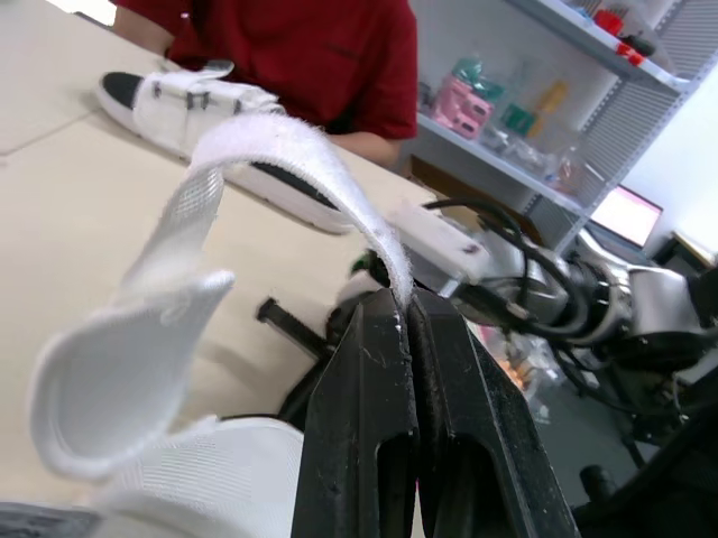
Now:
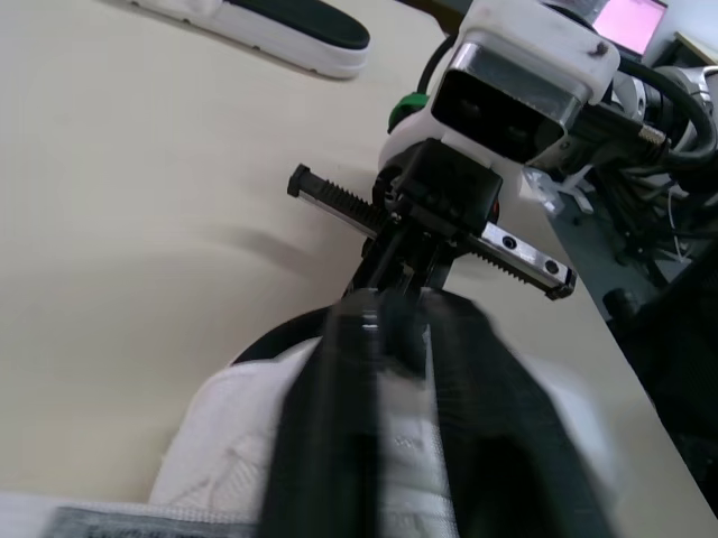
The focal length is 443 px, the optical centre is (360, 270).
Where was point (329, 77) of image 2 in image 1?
[323, 231]
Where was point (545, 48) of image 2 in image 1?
[431, 243]
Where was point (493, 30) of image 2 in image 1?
[400, 227]
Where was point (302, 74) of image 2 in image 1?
[303, 226]
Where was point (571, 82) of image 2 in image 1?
[451, 268]
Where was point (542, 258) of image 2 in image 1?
hidden
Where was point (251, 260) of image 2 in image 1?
[210, 369]
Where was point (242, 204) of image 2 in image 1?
[218, 322]
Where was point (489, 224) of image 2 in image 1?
hidden
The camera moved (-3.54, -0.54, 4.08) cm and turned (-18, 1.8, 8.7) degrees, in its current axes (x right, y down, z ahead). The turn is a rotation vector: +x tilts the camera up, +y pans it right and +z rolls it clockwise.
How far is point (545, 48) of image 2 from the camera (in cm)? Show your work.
In image 1: (431, 243)
Lens distortion: small
Corrected for the turn = (431, 243) rotated by (18, -1.8, -8.7) degrees = (405, 86)
Shift in x = 405 - 545 = -140 px
Pixels from centre = 405 - 360 = 45 px
Depth = (focal length * move right - pixels from centre * move ahead) / shift = (443 * (-3.54) - 45 * 4.08) / (-140) = (-1568.22 - 183.6) / (-140) = -1751.82 / (-140) = 12.5 cm
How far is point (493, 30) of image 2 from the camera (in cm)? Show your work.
In image 1: (400, 227)
Lens distortion: small
Corrected for the turn = (400, 227) rotated by (18, -1.8, -8.7) degrees = (370, 73)
Shift in x = 370 - 493 = -123 px
Pixels from centre = 370 - 360 = 10 px
Depth = (focal length * move right - pixels from centre * move ahead) / shift = (443 * (-3.54) - 10 * 4.08) / (-123) = (-1568.22 - 40.8) / (-123) = -1609.02 / (-123) = 13.1 cm
